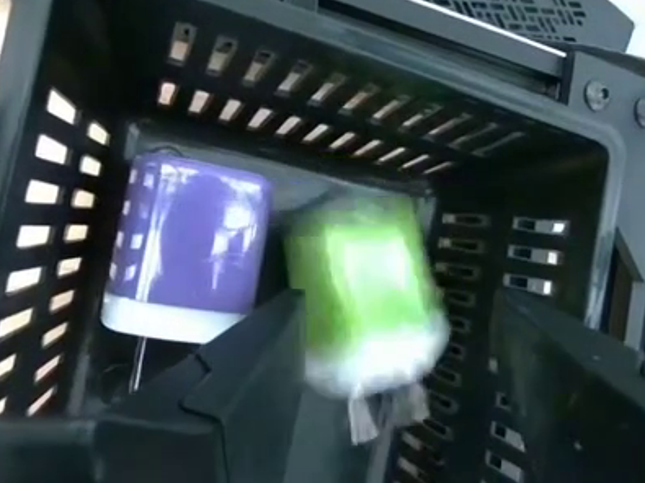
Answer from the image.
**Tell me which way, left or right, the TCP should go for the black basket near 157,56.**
left

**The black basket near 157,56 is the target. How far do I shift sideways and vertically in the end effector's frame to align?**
left by 46 millimetres, up by 50 millimetres

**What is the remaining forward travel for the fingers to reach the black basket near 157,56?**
about 6 millimetres

